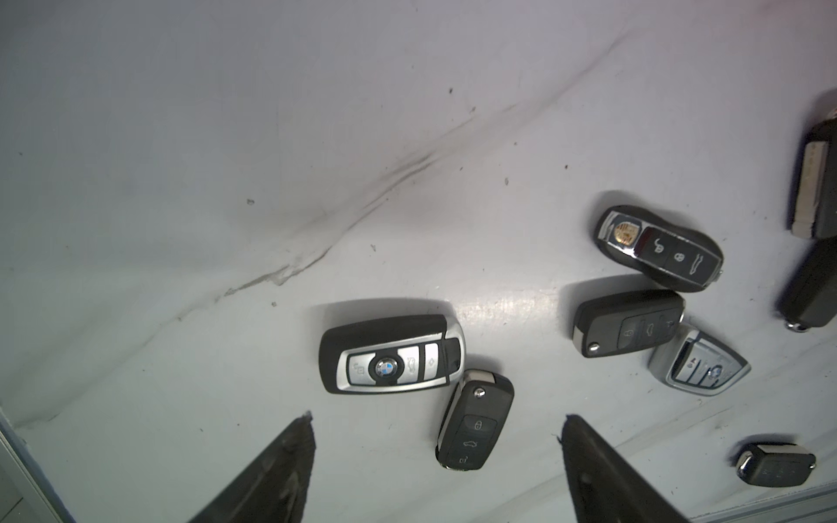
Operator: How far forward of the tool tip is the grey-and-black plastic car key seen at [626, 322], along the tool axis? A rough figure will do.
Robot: 0.07 m more.
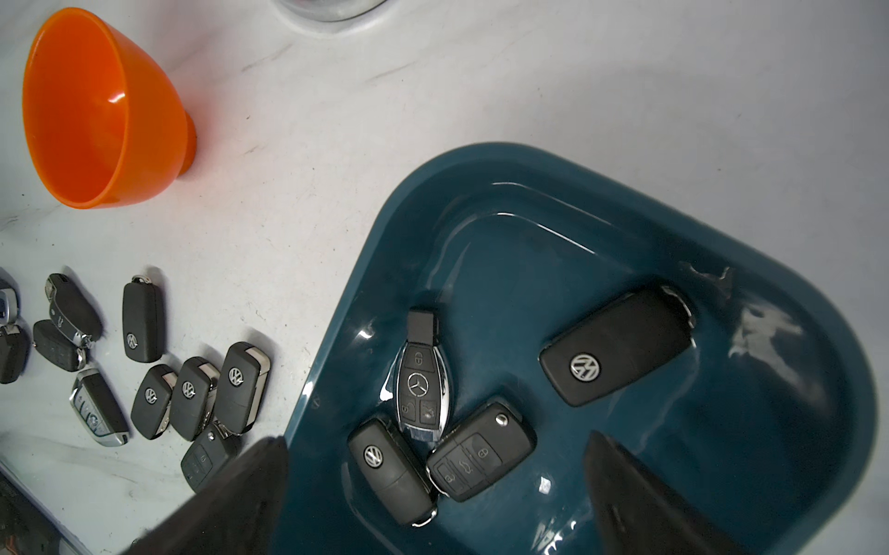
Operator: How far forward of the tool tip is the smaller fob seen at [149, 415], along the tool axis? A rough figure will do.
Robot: 0.12 m more.
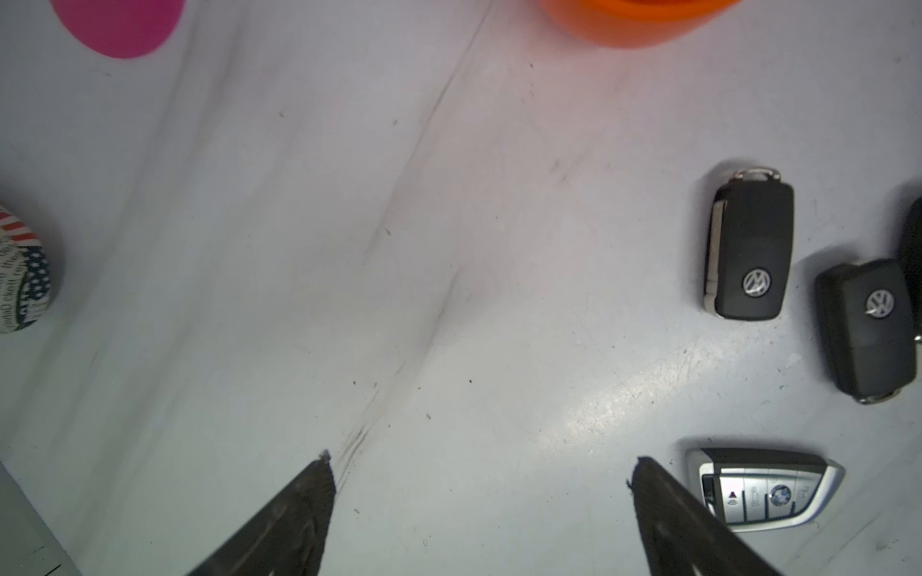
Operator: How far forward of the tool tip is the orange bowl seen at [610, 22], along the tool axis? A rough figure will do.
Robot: 0.07 m more.
